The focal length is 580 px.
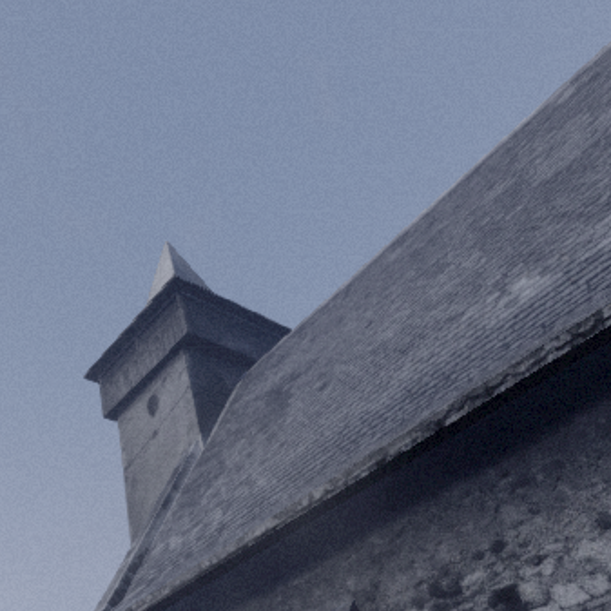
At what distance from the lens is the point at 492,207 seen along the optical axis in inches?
365

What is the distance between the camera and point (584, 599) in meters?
4.50

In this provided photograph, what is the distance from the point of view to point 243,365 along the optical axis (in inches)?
590

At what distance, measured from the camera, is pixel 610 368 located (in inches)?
197

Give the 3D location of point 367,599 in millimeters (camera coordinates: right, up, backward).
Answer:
(564, -2862, -5559)

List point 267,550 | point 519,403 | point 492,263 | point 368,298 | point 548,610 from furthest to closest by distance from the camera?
point 368,298 → point 492,263 → point 267,550 → point 519,403 → point 548,610

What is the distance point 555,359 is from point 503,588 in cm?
188

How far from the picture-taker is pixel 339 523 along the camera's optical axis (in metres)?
6.06

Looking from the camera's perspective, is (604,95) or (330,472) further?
(604,95)

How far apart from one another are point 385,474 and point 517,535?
1.28 metres

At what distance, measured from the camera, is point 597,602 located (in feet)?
14.6

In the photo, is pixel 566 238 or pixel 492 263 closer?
pixel 566 238

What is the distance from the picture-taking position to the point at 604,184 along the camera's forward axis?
694 cm

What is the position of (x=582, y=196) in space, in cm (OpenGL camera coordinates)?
(289, 111, -711)

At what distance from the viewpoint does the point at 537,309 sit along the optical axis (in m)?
5.86

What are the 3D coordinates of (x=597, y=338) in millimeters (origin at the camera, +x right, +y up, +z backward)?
(2104, -288, -4811)

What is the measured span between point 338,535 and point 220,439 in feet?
18.6

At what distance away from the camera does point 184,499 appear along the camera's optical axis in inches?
394

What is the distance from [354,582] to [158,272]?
1439 cm

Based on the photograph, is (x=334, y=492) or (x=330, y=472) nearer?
(x=334, y=492)

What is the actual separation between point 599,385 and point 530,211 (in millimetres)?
3506

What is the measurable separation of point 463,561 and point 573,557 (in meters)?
0.87

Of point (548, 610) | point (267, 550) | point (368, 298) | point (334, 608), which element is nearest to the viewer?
point (548, 610)
